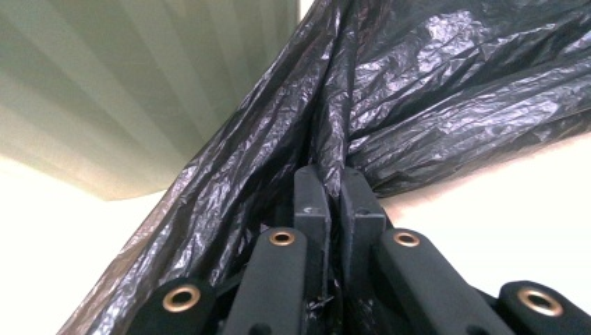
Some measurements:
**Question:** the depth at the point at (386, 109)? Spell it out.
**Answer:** Eleven centimetres

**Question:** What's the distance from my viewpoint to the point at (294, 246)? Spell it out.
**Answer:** Seven centimetres

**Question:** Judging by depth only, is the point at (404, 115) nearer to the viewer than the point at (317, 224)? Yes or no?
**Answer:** No

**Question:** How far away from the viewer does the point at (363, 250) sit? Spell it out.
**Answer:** Eight centimetres

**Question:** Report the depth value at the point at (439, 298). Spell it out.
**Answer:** Five centimetres

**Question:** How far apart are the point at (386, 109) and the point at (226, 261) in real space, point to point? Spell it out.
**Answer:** Seven centimetres

